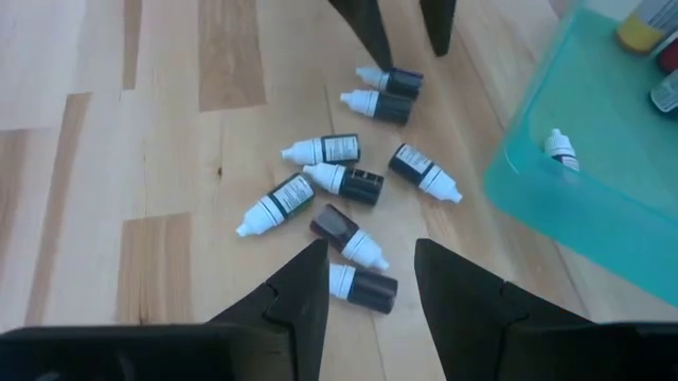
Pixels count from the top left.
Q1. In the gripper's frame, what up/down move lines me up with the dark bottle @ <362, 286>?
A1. The gripper should go 5.2 cm down.

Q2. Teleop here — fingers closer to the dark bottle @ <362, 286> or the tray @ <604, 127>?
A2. My pick is the dark bottle.

